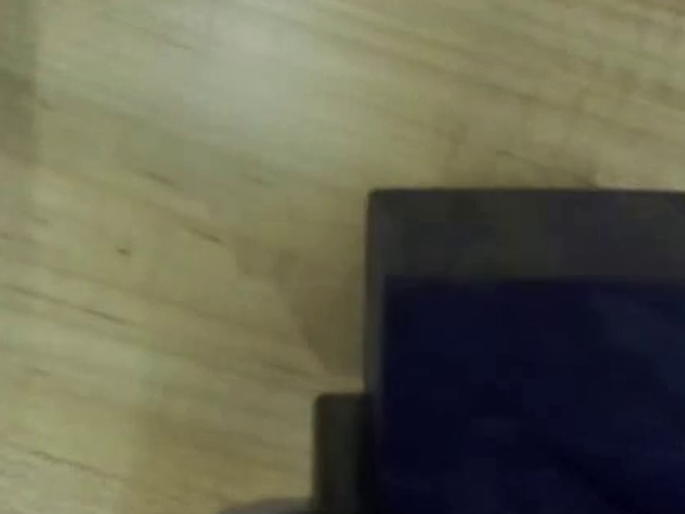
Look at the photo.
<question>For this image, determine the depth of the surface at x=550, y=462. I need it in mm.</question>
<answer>Around 137mm.</answer>
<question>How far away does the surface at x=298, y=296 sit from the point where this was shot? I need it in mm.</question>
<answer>Around 206mm.</answer>
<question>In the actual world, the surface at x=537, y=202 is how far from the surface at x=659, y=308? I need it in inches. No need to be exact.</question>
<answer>Around 2in.</answer>
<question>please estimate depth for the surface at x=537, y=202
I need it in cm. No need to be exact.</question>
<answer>Around 18cm.</answer>
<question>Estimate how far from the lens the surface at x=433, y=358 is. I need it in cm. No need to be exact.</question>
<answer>Around 13cm.</answer>
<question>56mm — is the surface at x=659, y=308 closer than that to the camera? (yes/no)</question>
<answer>No.</answer>
